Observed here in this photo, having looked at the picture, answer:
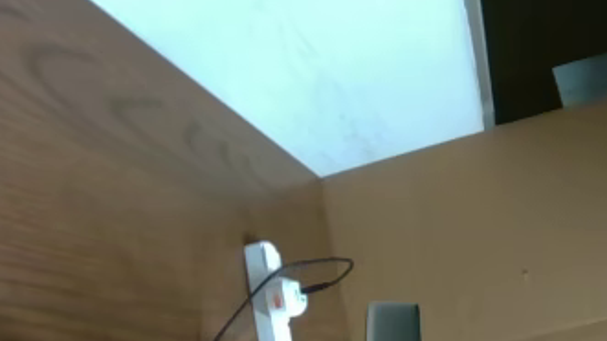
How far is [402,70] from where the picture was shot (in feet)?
2.844

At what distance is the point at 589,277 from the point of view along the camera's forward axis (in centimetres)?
98.0

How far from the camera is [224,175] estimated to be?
83.3cm

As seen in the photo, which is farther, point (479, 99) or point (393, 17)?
point (479, 99)

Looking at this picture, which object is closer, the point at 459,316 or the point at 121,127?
the point at 121,127

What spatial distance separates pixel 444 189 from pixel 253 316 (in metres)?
0.502

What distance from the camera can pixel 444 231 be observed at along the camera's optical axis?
1.102 m

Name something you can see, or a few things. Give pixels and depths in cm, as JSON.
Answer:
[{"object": "cardboard wall", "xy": [598, 244], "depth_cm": 98.8}]

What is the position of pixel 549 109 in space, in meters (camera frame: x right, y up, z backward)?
(0.470, 0.119, -1.092)

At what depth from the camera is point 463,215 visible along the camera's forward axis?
1.097m

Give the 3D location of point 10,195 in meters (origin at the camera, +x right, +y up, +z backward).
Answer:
(-0.206, -0.019, -0.462)

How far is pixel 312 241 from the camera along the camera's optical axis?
1.112 m

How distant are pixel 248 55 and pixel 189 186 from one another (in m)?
0.181

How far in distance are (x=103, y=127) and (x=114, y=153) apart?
0.084 ft

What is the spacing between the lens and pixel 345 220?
1186 mm

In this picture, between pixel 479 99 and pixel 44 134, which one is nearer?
pixel 44 134

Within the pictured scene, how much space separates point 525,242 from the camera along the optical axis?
1.038 meters

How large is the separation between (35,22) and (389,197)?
75.4cm
